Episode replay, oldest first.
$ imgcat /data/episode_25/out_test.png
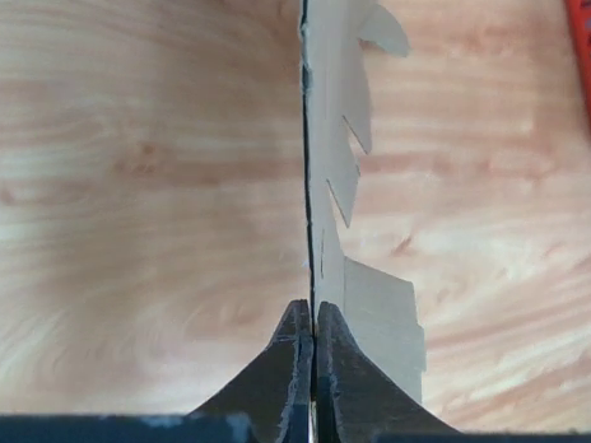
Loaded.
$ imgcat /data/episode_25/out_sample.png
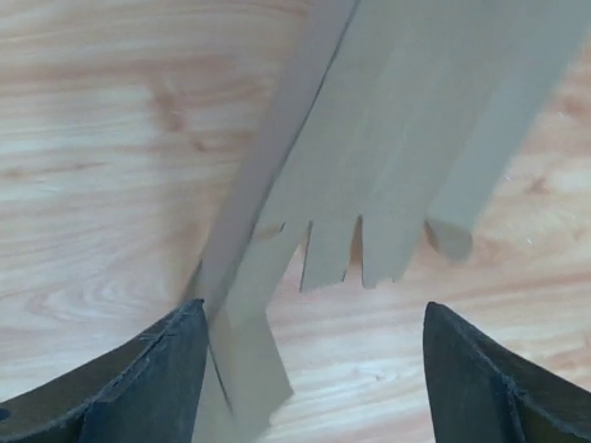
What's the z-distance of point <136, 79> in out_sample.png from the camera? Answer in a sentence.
Point <136, 79> in out_sample.png has a depth from the camera of 366 millimeters.

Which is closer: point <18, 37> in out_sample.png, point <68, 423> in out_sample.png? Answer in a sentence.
Of point <18, 37> in out_sample.png and point <68, 423> in out_sample.png, the camera is closer to point <68, 423> in out_sample.png.

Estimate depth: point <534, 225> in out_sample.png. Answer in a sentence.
Along the camera's viewing axis, point <534, 225> in out_sample.png is 423 millimeters out.

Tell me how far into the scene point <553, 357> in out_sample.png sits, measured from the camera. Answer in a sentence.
Seen from the camera, point <553, 357> in out_sample.png lies at a depth of 417 millimeters.

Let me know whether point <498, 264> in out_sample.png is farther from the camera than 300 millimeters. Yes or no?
Yes.

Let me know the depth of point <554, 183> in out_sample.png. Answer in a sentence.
Point <554, 183> in out_sample.png sits 429 millimeters from the camera.

